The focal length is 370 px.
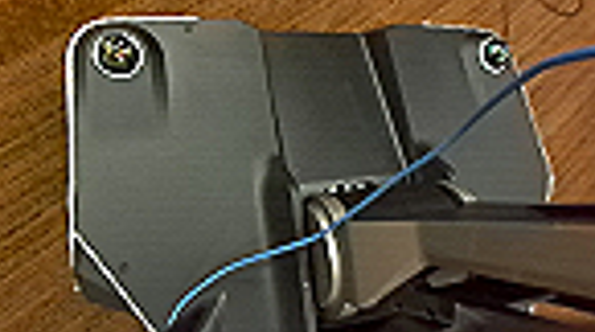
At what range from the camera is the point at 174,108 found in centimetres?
41.4

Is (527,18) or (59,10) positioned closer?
(59,10)

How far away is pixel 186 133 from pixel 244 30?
154mm

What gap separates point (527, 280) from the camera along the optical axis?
0.680 feet

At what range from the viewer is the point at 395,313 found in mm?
353

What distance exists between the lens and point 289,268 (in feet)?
1.274

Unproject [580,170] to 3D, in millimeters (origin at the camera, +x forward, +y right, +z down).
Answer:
(1059, 774, 10)

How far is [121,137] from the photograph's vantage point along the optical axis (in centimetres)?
39.0

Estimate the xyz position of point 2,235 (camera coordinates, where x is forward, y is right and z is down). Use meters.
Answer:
(0.584, -0.481, 0.114)

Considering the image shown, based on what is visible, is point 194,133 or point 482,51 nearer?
point 194,133

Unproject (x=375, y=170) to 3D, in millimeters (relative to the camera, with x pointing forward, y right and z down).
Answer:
(512, 105, 5)

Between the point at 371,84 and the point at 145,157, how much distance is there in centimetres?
33.8

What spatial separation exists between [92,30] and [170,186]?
19.6 centimetres

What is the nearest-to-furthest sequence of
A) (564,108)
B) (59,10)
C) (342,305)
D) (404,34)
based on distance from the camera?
(342,305) < (404,34) < (59,10) < (564,108)

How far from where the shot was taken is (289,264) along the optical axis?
1.276 ft

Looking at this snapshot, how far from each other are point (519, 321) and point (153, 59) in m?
0.412

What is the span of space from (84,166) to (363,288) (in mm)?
300

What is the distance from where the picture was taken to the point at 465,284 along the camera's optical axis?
0.303 m

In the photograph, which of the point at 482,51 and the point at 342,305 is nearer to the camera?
the point at 342,305

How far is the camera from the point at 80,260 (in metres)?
0.359

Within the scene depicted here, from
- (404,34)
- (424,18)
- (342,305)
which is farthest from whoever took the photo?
(424,18)

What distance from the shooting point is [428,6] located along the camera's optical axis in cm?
93.4

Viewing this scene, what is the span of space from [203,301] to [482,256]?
23.6cm
